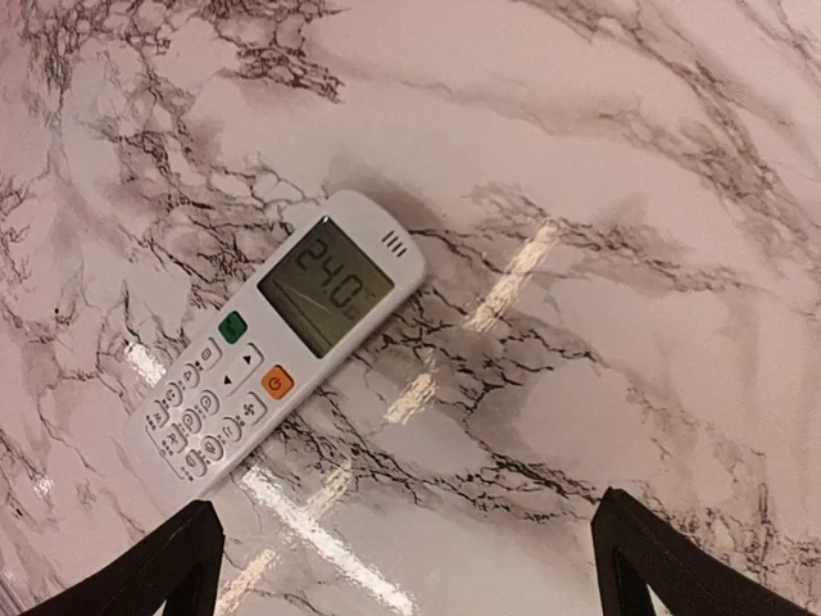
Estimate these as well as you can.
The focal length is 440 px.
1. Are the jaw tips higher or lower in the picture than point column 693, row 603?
In the picture, the jaw tips appear higher than point column 693, row 603.
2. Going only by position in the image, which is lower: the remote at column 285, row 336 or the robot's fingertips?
In the image, the robot's fingertips appear lower than the remote at column 285, row 336.
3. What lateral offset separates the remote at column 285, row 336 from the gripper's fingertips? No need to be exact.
4 cm to the left, approximately.
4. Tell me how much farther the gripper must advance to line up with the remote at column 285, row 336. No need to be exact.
Still 7 cm.
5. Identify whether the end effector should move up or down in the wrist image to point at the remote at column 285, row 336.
Up from the camera's view.
